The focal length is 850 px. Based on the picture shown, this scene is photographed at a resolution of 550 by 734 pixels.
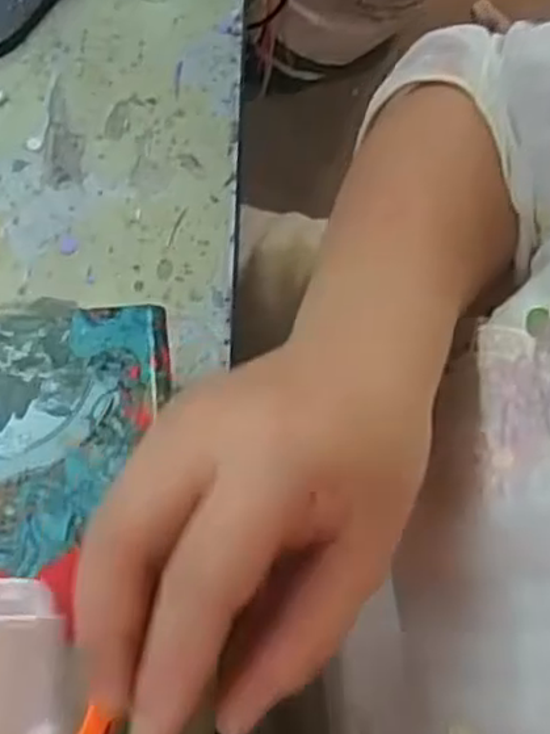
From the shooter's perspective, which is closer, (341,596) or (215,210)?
(341,596)

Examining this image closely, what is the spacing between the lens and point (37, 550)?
10.93 inches

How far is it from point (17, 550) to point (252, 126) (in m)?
0.928

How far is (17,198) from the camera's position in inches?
16.19

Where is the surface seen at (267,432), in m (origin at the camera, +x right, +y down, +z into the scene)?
(-0.003, 0.016, 0.223)

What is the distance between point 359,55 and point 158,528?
110.6cm

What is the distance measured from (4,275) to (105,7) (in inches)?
6.78

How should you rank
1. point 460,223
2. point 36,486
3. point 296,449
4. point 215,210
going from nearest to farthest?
point 296,449, point 36,486, point 460,223, point 215,210

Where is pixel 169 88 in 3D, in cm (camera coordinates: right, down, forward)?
(-5.7, -15.0, 43.7)

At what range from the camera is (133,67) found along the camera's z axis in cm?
43.9

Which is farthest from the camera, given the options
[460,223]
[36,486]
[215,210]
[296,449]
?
[215,210]

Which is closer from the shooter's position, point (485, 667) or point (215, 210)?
point (485, 667)

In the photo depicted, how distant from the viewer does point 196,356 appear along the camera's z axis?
0.396m

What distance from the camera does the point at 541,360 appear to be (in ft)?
0.963

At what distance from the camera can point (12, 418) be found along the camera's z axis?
28.8 centimetres

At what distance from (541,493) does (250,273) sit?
13.37 inches

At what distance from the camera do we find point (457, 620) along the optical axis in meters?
0.311

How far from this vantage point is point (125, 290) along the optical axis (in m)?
0.404

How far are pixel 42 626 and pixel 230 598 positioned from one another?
63mm

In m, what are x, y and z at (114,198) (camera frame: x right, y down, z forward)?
(-0.081, -0.085, 0.414)

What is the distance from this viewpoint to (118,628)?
0.219m

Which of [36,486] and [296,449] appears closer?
[296,449]

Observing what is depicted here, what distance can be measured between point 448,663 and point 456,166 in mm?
188
